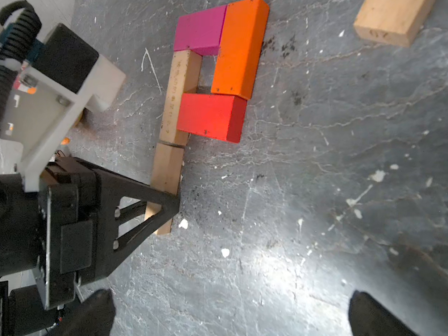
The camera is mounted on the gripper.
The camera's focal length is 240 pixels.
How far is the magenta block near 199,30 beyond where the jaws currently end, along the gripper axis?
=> In the gripper's forward direction, the gap from the tips to the magenta block near 199,30 measures 162 mm.
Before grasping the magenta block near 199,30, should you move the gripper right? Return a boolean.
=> False
